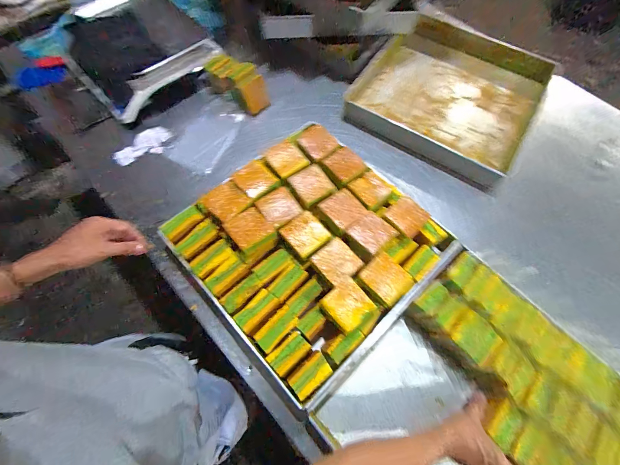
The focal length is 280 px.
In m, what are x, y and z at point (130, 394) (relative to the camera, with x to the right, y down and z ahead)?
(-0.221, 0.199, 0.346)

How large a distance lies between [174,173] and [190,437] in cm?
58.0

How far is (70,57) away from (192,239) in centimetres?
70.5

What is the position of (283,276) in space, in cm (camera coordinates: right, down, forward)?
(-5.1, 8.5, 54.4)

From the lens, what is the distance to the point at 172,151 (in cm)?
73.9

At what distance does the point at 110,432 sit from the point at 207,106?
0.751 meters

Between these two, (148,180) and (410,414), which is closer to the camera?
(410,414)

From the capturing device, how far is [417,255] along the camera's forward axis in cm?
57.2

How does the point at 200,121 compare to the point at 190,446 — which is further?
the point at 200,121

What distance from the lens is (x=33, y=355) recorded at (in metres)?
0.271

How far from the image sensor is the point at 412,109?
2.691 ft

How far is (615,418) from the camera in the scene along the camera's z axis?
442 mm

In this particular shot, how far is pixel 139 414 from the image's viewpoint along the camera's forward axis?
0.337 metres

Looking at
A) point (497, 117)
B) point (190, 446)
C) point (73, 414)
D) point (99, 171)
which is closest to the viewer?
point (73, 414)

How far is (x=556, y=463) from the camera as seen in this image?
43.3cm

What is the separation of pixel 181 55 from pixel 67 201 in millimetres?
469

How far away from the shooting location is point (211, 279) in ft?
1.776

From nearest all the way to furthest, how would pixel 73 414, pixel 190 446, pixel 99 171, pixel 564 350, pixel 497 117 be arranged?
pixel 73 414
pixel 190 446
pixel 564 350
pixel 99 171
pixel 497 117

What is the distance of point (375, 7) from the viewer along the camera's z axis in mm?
770

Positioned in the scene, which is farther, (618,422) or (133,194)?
(133,194)

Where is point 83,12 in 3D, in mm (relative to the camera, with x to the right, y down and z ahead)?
(-606, -588, 751)

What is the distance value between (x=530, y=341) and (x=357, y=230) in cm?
36.1

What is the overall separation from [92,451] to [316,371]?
0.325m
